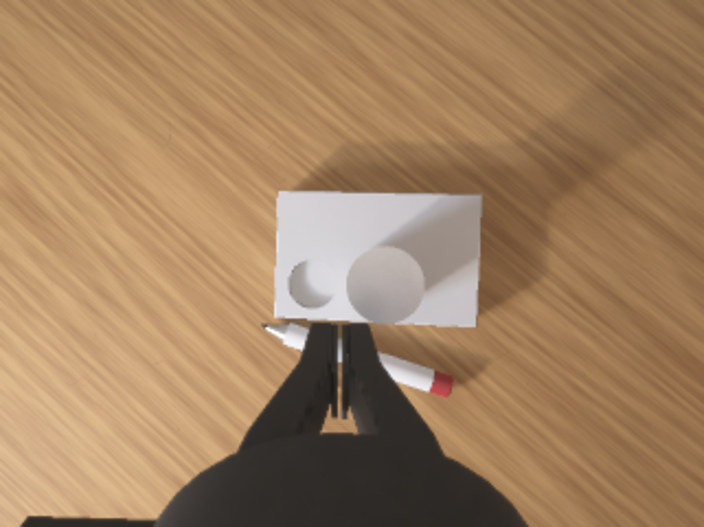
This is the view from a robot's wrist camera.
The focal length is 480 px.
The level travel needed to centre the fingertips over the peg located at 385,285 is 2.4 cm.
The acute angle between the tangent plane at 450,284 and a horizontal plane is 0 deg.
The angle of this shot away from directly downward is 3 deg.
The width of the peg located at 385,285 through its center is 3.8 cm.
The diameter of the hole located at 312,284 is 3.0 cm.
